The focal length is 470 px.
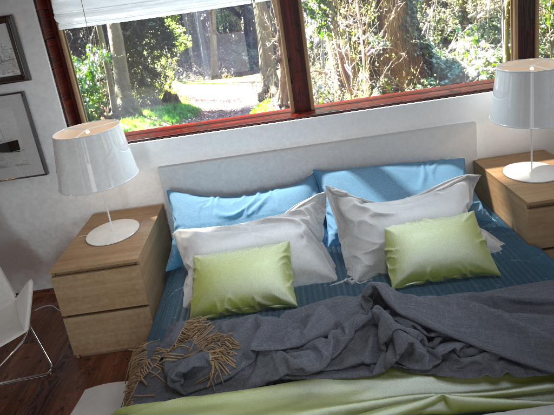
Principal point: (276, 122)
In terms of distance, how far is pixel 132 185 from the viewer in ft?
9.23

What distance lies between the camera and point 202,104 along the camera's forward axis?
2.84 metres

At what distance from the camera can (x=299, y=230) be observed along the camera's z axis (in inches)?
90.4

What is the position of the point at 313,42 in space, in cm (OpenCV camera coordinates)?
(21, -46, 277)

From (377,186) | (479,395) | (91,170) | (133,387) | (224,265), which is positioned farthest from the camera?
(377,186)

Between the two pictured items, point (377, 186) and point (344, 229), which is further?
point (377, 186)

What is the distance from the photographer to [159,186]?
2819 millimetres

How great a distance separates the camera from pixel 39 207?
2.83m

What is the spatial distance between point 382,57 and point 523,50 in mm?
843

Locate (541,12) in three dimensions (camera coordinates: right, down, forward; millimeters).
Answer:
(1546, -643, 2761)

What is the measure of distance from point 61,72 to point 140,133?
1.85ft

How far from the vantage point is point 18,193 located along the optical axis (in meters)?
2.80

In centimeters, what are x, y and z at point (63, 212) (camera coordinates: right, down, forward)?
(-129, 55, 284)

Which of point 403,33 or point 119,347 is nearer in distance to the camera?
point 119,347

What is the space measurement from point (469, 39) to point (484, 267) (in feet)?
4.48

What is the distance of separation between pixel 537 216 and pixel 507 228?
0.74 ft

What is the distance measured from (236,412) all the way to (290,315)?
47cm

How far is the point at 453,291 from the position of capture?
6.61ft

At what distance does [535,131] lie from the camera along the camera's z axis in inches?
110

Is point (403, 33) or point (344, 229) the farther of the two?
point (403, 33)

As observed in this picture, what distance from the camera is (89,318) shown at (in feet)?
7.57

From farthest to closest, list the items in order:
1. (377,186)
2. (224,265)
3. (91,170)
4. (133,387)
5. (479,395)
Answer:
(377,186) > (91,170) > (224,265) > (133,387) > (479,395)

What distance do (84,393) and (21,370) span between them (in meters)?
0.47
